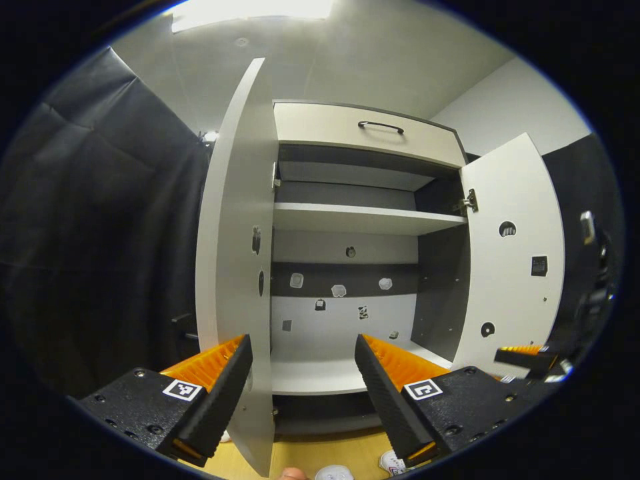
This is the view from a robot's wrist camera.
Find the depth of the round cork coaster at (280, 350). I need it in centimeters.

I don't see a round cork coaster.

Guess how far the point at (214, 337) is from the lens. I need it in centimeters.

It's about 10.6 cm away.

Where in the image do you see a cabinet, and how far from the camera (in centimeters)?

(357, 220), 49.0 cm

